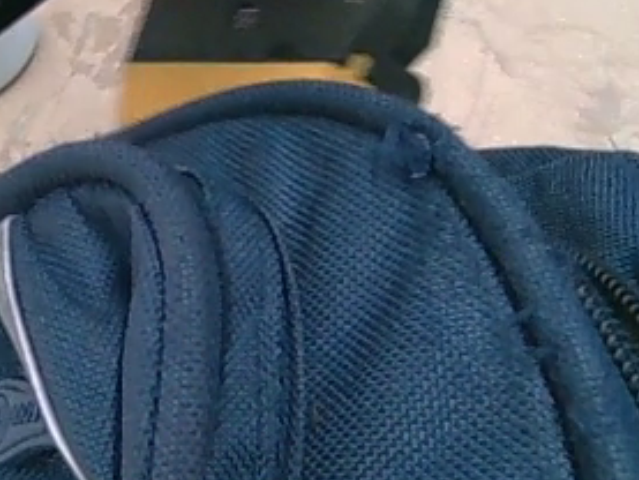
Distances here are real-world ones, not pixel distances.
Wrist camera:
**For the log: distance between the spot at x=531, y=252 and the spot at x=257, y=421?**
approx 35 mm

**depth from camera for the spot at x=531, y=252**
103 mm.

**How long would a straight line from the spot at x=568, y=430 to the spot at x=467, y=222 be?**
Around 27 mm.

**Estimate the distance between the camera and the spot at x=303, y=241.**
I'd say 111 mm.

**How far off is the spot at x=291, y=95 from whoever took this picture?**
The spot at x=291, y=95 sits about 126 mm away.

**In terms of distance to the camera, which is greater: the spot at x=531, y=114 or the spot at x=568, y=430?**
The spot at x=531, y=114, I'd say.

